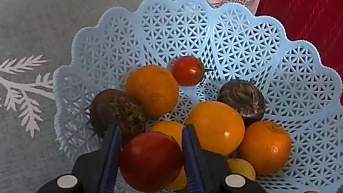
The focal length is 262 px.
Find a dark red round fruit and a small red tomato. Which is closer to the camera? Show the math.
Dark red round fruit: pixel (150, 163), depth: about 10.8 cm
Small red tomato: pixel (187, 70), depth: about 21.7 cm
Comparison: 10.8 < 21.7
Closer to the camera: dark red round fruit
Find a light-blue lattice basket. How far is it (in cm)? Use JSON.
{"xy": [237, 19], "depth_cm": 24.0}
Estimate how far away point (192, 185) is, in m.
0.087
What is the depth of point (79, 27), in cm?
27.9
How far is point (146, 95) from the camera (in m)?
0.178
